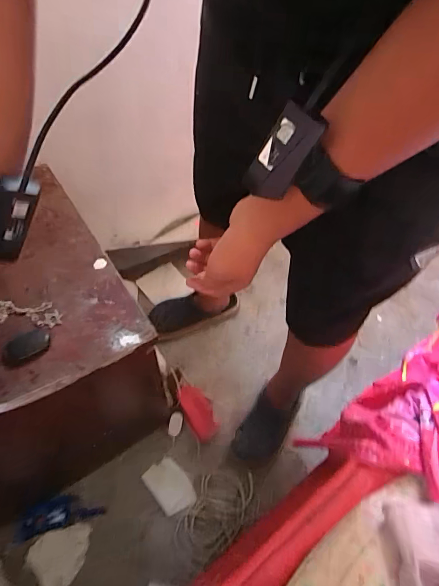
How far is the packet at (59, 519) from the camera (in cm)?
76.3
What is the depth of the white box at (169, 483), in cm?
82.1
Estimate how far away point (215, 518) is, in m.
0.780
